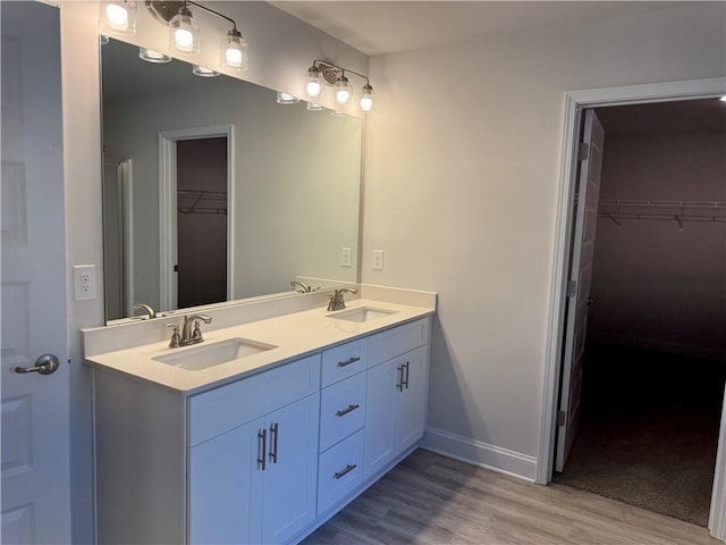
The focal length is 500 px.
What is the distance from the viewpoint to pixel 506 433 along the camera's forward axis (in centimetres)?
289

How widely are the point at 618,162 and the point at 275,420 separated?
5.16 m

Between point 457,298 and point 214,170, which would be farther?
point 457,298

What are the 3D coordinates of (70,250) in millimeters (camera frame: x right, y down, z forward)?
(-1017, -77, 1757)

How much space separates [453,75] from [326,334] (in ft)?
5.49

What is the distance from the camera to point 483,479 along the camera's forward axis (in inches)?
111

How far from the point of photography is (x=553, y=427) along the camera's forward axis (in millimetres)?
2768

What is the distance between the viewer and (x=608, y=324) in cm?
588

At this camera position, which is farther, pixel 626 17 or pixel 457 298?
pixel 457 298

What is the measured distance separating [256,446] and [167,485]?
0.32 m

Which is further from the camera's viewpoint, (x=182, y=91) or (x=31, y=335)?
(x=182, y=91)

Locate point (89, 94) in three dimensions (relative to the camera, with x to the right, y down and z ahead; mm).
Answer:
(-957, -620, 1762)

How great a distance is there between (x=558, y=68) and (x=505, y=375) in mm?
1664

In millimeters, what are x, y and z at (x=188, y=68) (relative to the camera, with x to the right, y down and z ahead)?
(-731, -855, 2117)

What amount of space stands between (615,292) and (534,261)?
3.64 metres

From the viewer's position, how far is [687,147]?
520 cm

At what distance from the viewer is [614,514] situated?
2.51 meters

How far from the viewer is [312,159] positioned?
2.95 metres

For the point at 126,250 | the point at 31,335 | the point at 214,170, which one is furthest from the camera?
the point at 214,170

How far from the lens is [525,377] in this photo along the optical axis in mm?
2807

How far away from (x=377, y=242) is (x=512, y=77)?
1.23 m

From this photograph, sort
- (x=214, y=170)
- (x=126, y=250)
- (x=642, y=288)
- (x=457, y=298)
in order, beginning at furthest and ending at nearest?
(x=642, y=288)
(x=457, y=298)
(x=214, y=170)
(x=126, y=250)

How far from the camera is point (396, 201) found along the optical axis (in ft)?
10.3
